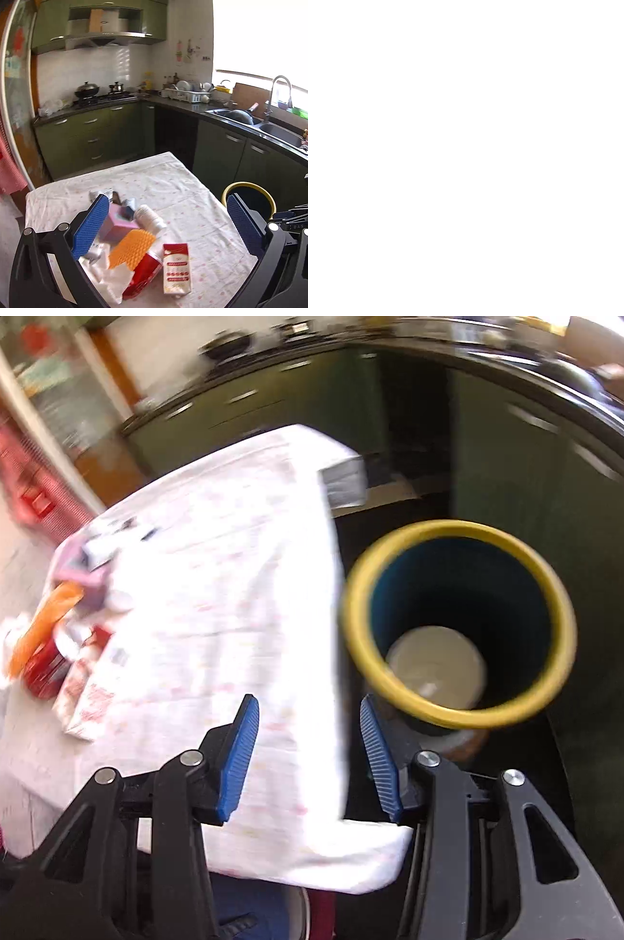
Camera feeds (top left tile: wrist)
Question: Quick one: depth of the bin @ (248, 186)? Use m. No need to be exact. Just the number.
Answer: 0.51

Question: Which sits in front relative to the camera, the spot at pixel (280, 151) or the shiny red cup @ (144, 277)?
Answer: shiny red cup @ (144, 277)

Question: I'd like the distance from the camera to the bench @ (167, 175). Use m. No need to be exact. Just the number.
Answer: 0.51

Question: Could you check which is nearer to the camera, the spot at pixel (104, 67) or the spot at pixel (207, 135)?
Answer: spot at pixel (207, 135)

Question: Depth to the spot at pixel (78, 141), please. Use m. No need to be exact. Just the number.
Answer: 1.44

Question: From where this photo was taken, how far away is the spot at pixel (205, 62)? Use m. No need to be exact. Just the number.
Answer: 1.32

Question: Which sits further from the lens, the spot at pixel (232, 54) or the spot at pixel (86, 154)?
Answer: spot at pixel (86, 154)

